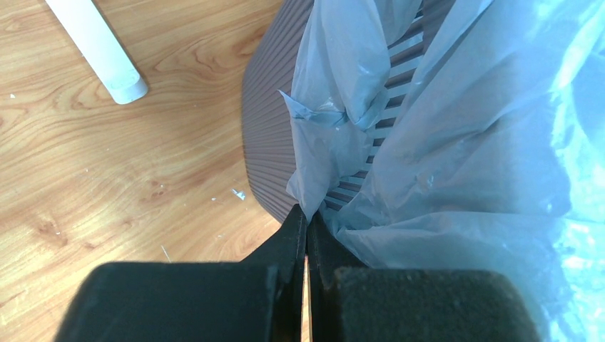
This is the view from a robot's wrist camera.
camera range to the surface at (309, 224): 11.5 centimetres
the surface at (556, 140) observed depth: 8.1 centimetres
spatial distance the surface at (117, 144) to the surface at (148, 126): 3.1 centimetres
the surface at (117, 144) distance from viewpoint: 28.2 centimetres
